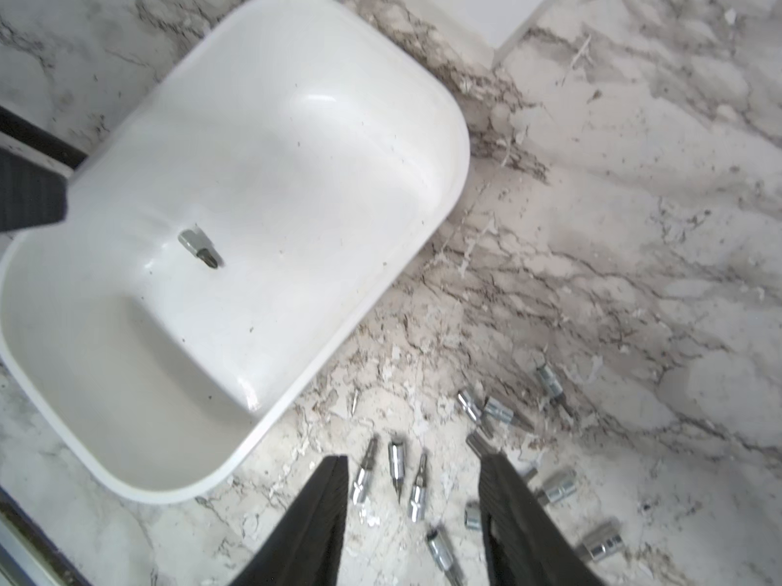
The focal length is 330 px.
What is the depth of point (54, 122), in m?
0.251
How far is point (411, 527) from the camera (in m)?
0.202
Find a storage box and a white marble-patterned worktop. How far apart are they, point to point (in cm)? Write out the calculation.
Storage box: pixel (440, 152), depth ≈ 20.3 cm
White marble-patterned worktop: pixel (694, 255), depth ≈ 21.6 cm
Offset across the image ≈ 17.8 cm
Depth offset = 21.6 − 20.3 = 1.3 cm
Straight-line distance = √(offset across the image² + depth offset²) = √(17.8² + 1.3²) = 17.8 cm
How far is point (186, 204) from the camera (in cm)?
23.7
